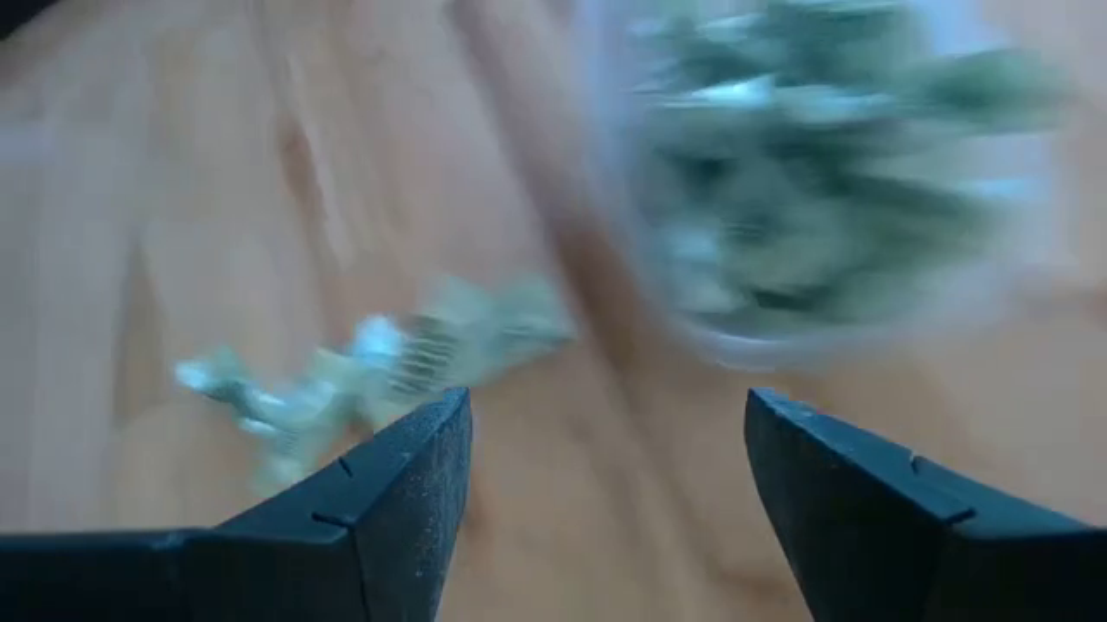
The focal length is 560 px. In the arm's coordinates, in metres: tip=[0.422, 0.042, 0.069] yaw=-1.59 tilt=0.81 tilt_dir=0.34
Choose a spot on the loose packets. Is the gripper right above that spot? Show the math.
Loose packets: at (372, 372)
Spot straight below the gripper: (679, 457)
Gap right in the image ≈ -0.104 m
Gap up in the image ≈ 0.032 m
Image right, in the arm's axes = (cos(yaw), sin(yaw)) = (cos(-1.59), sin(-1.59)) = (-0.019, -1.000)
Image up, in the arm's axes = (-sin(yaw), cos(yaw)) = (1.000, -0.019)
Move = gap right * image right + gap up * image up = -0.104 * (-0.019, -1.000) + 0.032 * (1.000, -0.019) = (0.034, 0.103) m
New position = tip + move = (0.422, 0.042) + (0.034, 0.103) = (0.456, 0.145) m
Length of the move = sqrt(0.034^2 + 0.103^2) = 0.108 m
Lined up (within 0.02 m)? 0.108 >= 0.02, so no
